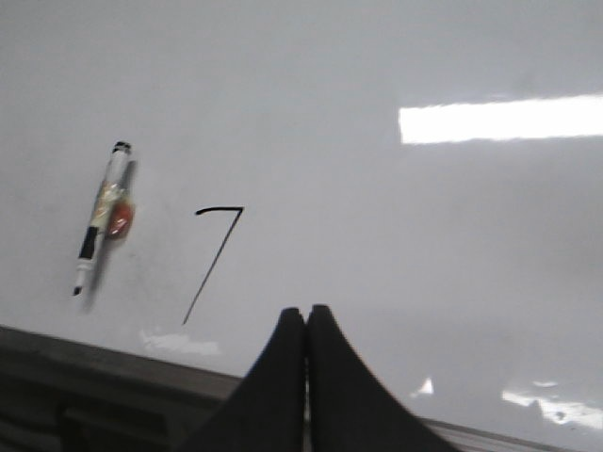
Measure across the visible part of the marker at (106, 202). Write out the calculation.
Real span: about 14.1 cm
Edges: (74, 295), (127, 143)
Span in the image = sqrt((127 - 74)^2 + (295 - 143)^2) = 161 px
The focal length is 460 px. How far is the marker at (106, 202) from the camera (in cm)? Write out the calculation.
Depth = focal length * real span / span in the image = 460 * 14.1 / 161 = 40.3 cm
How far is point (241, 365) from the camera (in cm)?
34.6
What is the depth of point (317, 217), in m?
0.361
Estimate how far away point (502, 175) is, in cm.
32.2
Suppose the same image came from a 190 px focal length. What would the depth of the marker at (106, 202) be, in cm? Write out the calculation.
Depth = focal length * real span / span in the image = 190 * 14.1 / 161 = 16.6 cm
